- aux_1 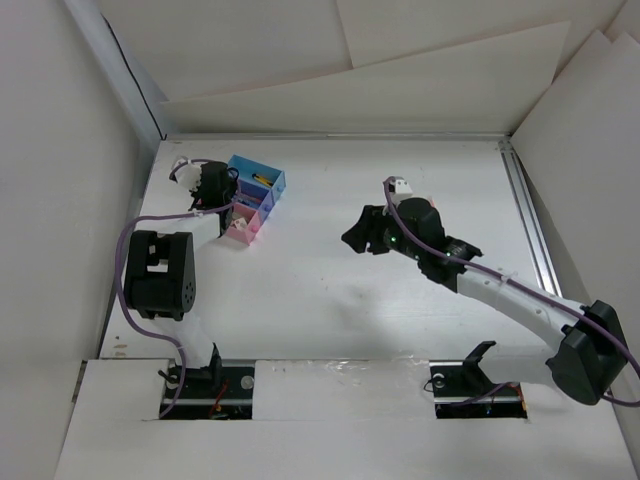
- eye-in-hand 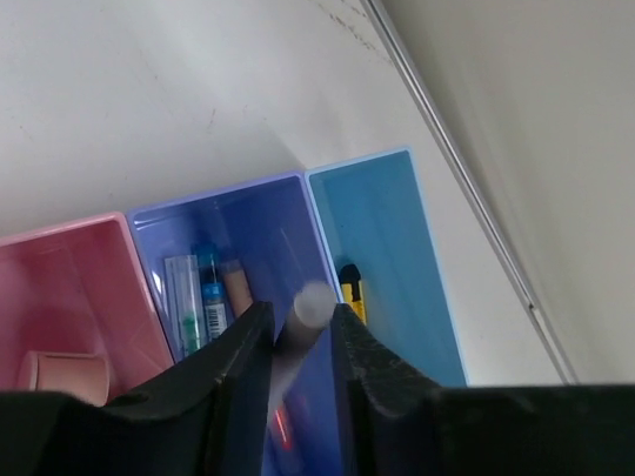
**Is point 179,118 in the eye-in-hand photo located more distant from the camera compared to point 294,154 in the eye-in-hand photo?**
no

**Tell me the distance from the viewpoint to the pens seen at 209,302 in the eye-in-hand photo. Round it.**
It's about 9 in away.

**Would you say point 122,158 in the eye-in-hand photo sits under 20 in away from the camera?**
yes

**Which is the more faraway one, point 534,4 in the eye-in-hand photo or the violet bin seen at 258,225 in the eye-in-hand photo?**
Point 534,4 in the eye-in-hand photo is the farther one.

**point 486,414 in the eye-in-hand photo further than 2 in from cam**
no

